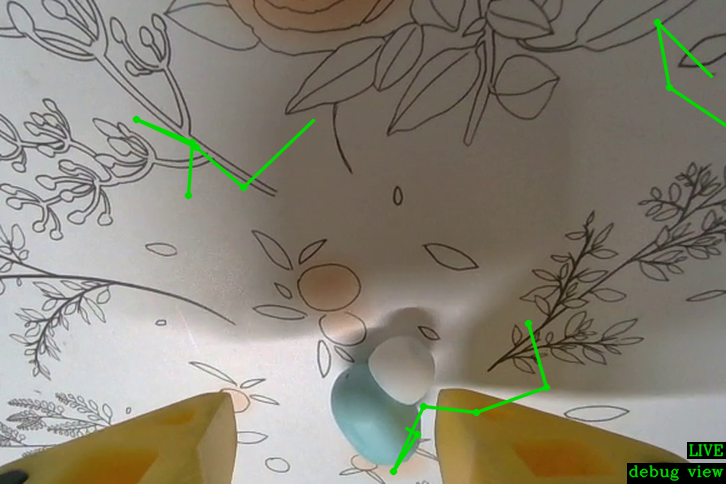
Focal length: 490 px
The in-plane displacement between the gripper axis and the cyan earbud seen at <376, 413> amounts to 8 millimetres right and 0 millimetres down.
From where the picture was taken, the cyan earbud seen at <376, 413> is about 93 millimetres away.
